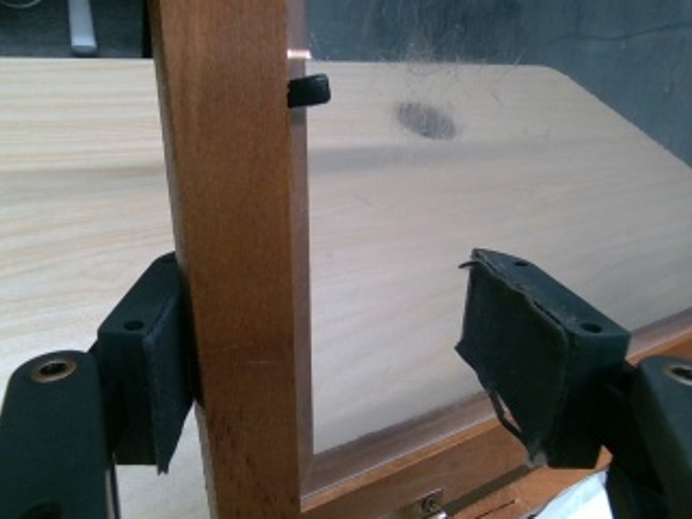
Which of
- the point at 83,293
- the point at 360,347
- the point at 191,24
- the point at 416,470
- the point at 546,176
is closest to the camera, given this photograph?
the point at 191,24

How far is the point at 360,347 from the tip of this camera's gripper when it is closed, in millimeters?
97

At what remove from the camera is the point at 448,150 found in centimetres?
34.6

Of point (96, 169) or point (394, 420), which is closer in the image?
point (394, 420)

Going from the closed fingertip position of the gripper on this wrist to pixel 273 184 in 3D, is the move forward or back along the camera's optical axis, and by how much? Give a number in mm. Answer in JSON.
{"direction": "back", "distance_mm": 44}

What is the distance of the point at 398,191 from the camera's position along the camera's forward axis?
292 mm

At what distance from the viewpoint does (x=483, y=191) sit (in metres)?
0.32

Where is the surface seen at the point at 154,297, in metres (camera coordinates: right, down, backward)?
(-0.032, 0.006, -0.077)

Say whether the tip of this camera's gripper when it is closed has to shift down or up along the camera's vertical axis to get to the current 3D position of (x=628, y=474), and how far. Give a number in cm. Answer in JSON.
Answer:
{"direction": "down", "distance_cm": 2.3}

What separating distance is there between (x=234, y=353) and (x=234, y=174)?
0.095ft

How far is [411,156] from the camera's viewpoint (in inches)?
12.73

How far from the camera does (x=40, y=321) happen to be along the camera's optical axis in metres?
0.17

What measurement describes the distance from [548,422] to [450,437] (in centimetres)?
4.1

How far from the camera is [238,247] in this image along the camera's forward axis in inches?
2.78

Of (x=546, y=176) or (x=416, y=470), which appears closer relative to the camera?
(x=416, y=470)

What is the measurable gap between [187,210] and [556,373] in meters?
0.06

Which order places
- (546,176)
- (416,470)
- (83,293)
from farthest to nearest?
(546,176) → (83,293) → (416,470)

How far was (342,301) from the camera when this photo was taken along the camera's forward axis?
21.9cm

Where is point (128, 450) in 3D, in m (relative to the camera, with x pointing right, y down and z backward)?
(-0.034, 0.030, -0.070)

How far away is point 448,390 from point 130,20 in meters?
1.80

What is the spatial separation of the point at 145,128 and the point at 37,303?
12.7 cm

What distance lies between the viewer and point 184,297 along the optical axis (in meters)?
0.08

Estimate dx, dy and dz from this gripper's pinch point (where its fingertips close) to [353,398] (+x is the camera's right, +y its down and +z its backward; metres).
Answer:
(0.004, 0.048, -0.074)

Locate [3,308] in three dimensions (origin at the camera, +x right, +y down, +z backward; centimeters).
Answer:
(-12.9, 1.8, -16.4)

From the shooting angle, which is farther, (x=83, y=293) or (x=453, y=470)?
(x=83, y=293)

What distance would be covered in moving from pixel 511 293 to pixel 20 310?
0.17 m

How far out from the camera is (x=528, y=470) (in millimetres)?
121
